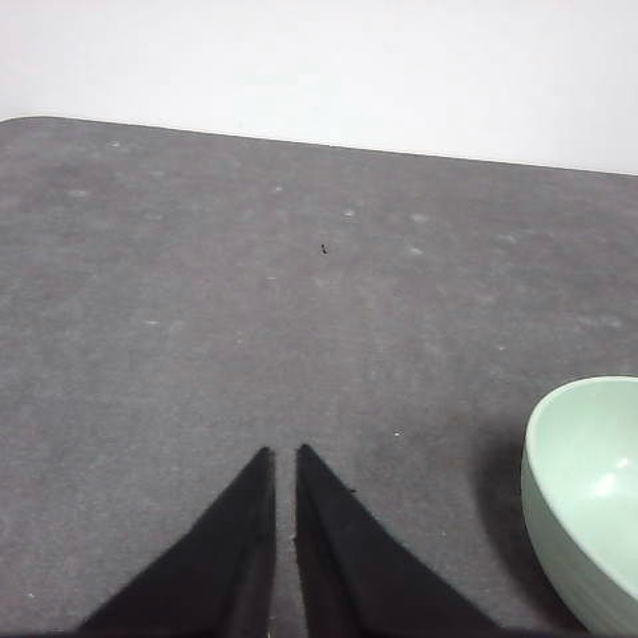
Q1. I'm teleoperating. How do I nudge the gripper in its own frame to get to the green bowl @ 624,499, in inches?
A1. The gripper should go 6 in right, 4 in down and 5 in forward.

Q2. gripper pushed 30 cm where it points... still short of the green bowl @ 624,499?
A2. no

